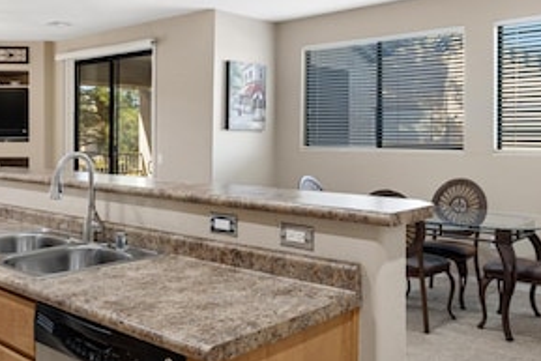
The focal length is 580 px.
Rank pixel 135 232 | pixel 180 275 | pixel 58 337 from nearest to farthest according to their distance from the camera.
pixel 58 337 < pixel 180 275 < pixel 135 232

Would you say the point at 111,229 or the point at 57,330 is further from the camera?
the point at 111,229

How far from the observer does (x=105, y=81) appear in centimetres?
737

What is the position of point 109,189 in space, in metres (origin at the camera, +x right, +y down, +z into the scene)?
(-0.66, 0.04, 2.32)

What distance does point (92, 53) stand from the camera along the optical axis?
728cm

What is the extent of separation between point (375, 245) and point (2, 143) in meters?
7.44

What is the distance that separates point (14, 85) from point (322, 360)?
757 cm

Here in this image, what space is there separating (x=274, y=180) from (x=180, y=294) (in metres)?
5.42

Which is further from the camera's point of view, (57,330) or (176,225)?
(176,225)

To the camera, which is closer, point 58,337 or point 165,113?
point 58,337

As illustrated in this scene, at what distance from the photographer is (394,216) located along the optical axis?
162 cm

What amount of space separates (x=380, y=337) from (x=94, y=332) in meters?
0.79

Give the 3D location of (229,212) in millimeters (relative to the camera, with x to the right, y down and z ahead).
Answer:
(-145, 105, 1952)

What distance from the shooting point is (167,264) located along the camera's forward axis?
6.40ft

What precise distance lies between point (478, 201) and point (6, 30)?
19.0 feet

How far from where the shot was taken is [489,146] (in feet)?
17.9

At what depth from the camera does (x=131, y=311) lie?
1.43 m

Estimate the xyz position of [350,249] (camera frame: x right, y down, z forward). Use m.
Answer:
(0.22, 0.19, 1.70)

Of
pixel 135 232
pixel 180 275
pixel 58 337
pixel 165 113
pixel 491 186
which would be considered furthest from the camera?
pixel 165 113

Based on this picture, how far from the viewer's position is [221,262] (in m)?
1.95

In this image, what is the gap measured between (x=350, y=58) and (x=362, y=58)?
130mm

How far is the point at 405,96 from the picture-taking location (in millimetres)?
6002

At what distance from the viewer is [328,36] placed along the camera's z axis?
6.41 metres
